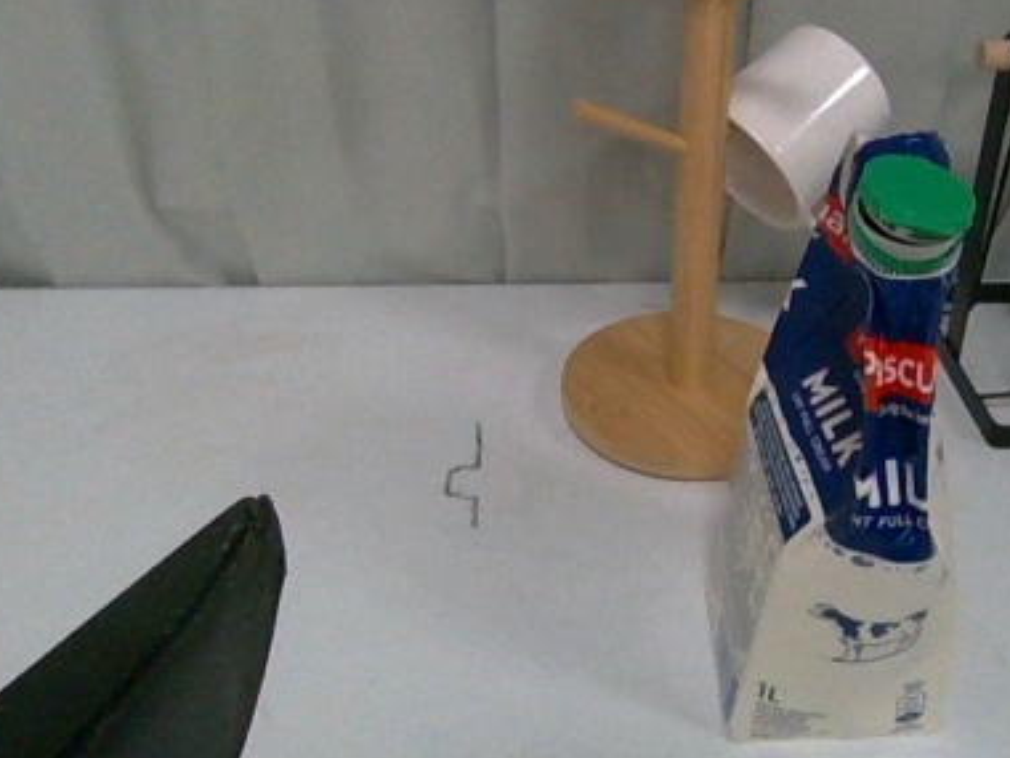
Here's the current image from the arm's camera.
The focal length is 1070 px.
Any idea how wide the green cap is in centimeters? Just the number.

2.8

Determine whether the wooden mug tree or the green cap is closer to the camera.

green cap

